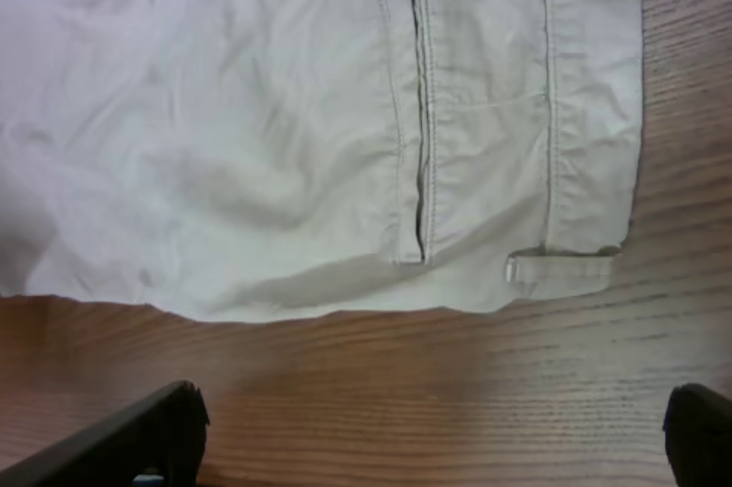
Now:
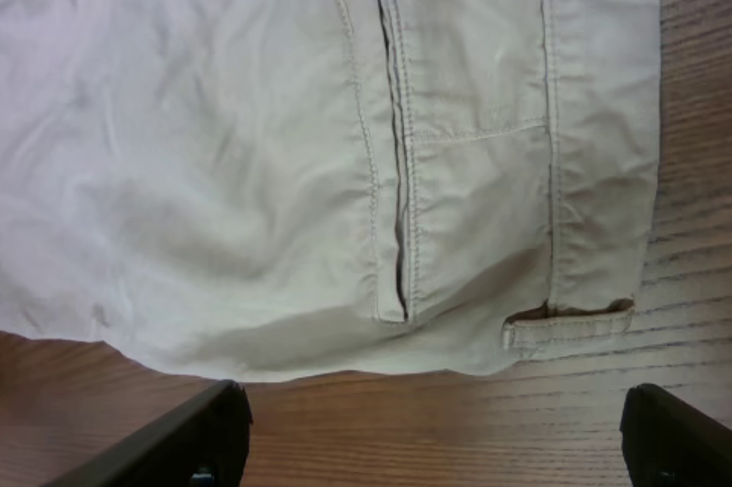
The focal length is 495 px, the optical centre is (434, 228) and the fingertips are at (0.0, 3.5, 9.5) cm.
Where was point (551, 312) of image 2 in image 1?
[548, 251]
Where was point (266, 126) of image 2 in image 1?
[310, 100]
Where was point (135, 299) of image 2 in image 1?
[184, 253]
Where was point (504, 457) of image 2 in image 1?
[507, 411]
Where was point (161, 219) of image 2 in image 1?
[214, 180]
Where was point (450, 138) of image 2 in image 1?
[466, 106]
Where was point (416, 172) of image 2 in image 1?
[437, 133]
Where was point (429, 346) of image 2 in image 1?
[442, 280]
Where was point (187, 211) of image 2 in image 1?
[237, 173]
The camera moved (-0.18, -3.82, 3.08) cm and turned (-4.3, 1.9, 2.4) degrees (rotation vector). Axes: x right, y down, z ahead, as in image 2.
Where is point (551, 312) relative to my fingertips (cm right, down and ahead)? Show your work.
Match in image 1: (548, 251)
Lens distortion: small
With the camera's turn undone = (548, 251) rotated by (4.3, -1.9, -2.4) degrees = (531, 209)
Parallax in y = 209 - 312 = -103 px
Pixels from centre = 209 - 228 = -19 px
Depth = (focal length * move down - pixels from centre * move ahead) / parallax = (495 * (-3.82) - (-19) * 3.08) / (-103) = (-1890.9 - (-58.52)) / (-103) = -1832.38 / (-103) = 17.8 cm
Right of the camera = (x - centre x) * depth / focal length = (551 - 434) * 17.8 / 495 = 4.2 cm
Down from the camera = (y - centre y) * depth / focal length = (312 - 228) * 17.8 / 495 = 3.0 cm
From the fingertips = (right, down, depth) - fingertips = (4.2, 3.0, 17.8) - (0.0, 3.5, 9.5) = (4.2, -0.5, 8.3) cm
Is that point where the fingertips would close? no
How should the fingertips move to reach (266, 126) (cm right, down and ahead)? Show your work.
Match in image 1: (310, 100)
Lens distortion: small
With the camera's turn undone = (310, 100) rotated by (4.3, -1.9, -2.4) degrees = (283, 64)
Parallax in y = 64 - 126 = -62 px
Pixels from centre = 64 - 228 = -164 px
Depth = (focal length * move down - pixels from centre * move ahead) / parallax = (495 * (-3.82) - (-164) * 3.08) / (-62) = (-1890.9 - (-505.12)) / (-62) = -1385.78 / (-62) = 22.4 cm
Right of the camera = (x - centre x) * depth / focal length = (266 - 434) * 22.4 / 495 = -7.6 cm
Down from the camera = (y - centre y) * depth / focal length = (126 - 228) * 22.4 / 495 = -4.6 cm
From the fingertips = (right, down, depth) - fingertips = (-7.6, -4.6, 22.4) - (0.0, 3.5, 9.5) = (-7.6, -8.1, 12.9) cm
Is that point where the fingertips would close? no
